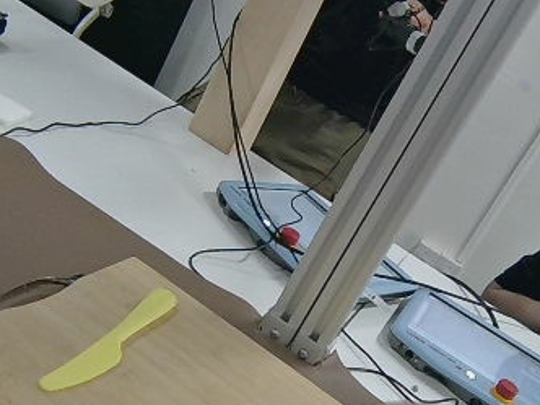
Find the distance between point (210, 103) and the camera.
A. 137.5 centimeters
B. 534.4 centimeters
C. 271.0 centimeters
A.
Find the distance between point (93, 62) and the camera.
A. 149.0 centimeters
B. 302.3 centimeters
C. 613.5 centimeters
A.
Find the distance between point (269, 261) and the camera.
A. 108.3 centimeters
B. 57.3 centimeters
A.
Find the distance between point (353, 319) and the camera.
A. 105.4 centimeters
B. 151.5 centimeters
A.
Find the distance between point (209, 361) and the camera.
A. 110.3 centimeters
B. 60.5 centimeters
B.
Find the distance between point (57, 139) and the camera.
A. 11.2 centimeters
B. 52.2 centimeters
C. 112.6 centimeters
D. 24.2 centimeters
C.
How far does the camera sit from point (277, 347)?
A. 68.6 centimeters
B. 14.6 centimeters
C. 31.6 centimeters
D. 148.8 centimeters
A.
